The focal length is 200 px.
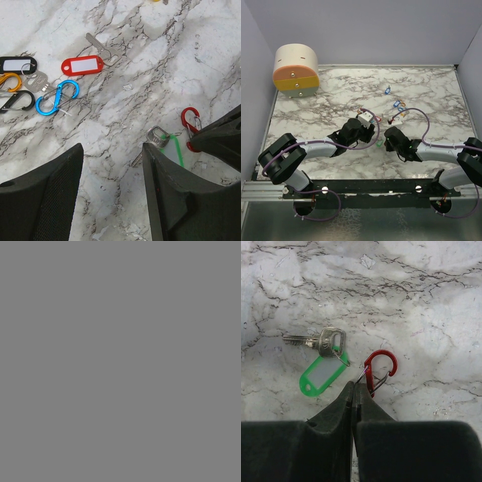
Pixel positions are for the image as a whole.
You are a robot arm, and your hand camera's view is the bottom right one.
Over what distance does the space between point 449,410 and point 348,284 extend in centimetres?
12.2

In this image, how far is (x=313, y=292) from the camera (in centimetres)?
15.7

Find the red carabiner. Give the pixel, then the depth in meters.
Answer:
[383, 352], 0.151 meters

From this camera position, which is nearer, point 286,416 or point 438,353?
point 438,353

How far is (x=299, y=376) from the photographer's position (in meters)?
0.17

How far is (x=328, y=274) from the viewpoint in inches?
6.07

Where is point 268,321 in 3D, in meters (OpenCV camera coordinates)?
(-0.078, -0.033, 0.166)

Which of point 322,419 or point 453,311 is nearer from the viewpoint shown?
point 322,419

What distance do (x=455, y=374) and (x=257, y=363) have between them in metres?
0.16

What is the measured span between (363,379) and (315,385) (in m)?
0.04

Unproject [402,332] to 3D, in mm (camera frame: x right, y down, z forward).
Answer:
(30, -22, 148)

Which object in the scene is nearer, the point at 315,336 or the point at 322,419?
the point at 322,419

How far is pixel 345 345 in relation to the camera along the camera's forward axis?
15.6 cm

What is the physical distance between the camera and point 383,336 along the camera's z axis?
0.15 meters

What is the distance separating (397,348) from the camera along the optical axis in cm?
14.9

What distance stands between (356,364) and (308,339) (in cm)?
4.4

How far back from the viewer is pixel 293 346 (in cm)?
16.4

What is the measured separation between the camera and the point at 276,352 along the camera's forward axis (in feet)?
0.55
